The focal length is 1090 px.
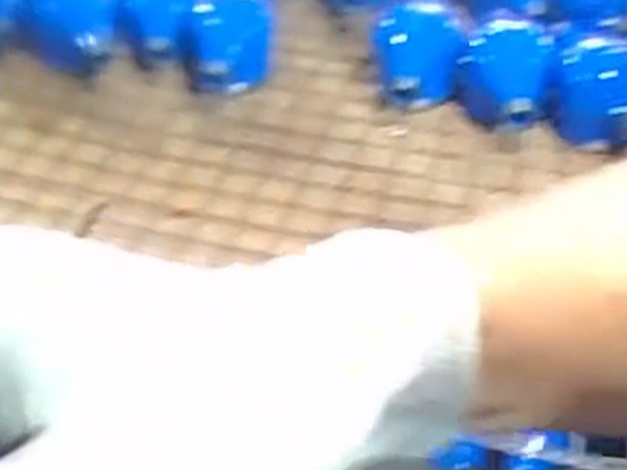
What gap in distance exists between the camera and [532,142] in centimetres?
93.5

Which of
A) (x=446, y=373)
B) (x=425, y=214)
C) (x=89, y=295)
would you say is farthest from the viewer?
(x=425, y=214)

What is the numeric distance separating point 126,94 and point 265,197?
0.200 meters

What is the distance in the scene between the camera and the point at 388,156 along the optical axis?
0.934 meters

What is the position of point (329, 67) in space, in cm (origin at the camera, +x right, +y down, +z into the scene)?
(1.5, -16.5, 106.4)

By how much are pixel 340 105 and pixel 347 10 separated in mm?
136

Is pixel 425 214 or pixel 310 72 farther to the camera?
pixel 310 72

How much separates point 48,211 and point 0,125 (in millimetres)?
132

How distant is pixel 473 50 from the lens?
0.958m

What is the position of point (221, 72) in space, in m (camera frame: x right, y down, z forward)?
(-0.083, -0.146, 0.969)

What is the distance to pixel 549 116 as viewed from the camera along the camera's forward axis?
925 mm

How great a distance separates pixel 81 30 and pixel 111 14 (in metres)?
0.032

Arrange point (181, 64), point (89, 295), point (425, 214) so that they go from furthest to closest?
point (181, 64), point (425, 214), point (89, 295)

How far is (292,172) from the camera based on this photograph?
0.914 m

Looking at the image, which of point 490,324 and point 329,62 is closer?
point 490,324

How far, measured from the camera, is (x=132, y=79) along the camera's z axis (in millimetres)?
1003

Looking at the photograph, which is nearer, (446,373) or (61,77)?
(446,373)

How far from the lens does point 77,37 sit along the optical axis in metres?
1.006

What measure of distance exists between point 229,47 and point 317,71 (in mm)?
89

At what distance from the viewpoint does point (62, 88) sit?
0.998 metres

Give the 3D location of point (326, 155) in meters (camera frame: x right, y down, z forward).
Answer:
(0.011, -0.069, 0.932)

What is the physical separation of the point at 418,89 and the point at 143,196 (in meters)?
0.252

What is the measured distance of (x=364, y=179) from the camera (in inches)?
35.97
